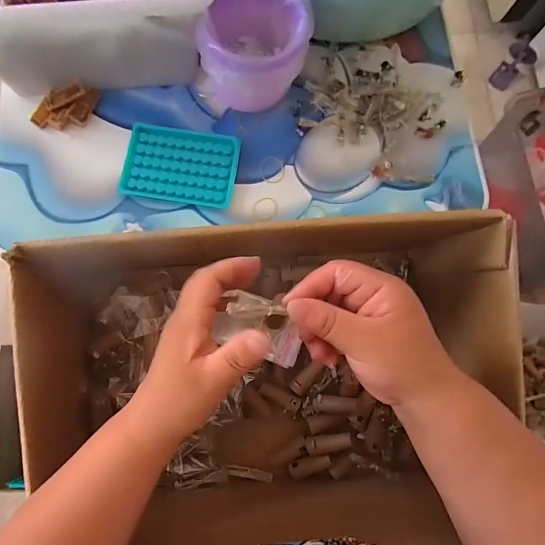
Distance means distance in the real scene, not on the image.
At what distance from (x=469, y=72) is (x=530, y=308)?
2.471 feet

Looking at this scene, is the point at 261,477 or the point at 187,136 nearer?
the point at 261,477

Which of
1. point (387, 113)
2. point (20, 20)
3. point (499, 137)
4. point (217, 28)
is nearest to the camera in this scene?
point (20, 20)

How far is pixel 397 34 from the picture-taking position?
0.521m

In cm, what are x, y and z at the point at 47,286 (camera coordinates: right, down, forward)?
(-20.5, 1.4, 29.4)

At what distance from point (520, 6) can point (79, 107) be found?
1312 mm

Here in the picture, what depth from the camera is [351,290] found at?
241mm

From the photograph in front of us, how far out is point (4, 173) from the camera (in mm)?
398

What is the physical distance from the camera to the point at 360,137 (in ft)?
1.544

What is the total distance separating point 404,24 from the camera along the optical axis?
0.513 meters

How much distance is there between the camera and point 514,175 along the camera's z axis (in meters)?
0.885

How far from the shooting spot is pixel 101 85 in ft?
1.461

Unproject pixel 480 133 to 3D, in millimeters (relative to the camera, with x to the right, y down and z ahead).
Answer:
(610, -404, 1215)

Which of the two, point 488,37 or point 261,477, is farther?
point 488,37

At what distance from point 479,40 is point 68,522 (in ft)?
5.149

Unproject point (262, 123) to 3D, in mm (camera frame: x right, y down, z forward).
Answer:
(-18, -181, 467)

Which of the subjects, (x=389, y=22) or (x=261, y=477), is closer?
(x=261, y=477)

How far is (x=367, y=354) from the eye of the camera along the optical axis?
0.228 m

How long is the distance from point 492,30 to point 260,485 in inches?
57.28

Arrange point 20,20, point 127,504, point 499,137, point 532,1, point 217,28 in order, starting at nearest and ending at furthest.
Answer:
point 127,504
point 20,20
point 217,28
point 499,137
point 532,1

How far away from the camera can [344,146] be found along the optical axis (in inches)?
18.45

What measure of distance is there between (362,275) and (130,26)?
1.183ft

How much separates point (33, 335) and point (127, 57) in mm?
342
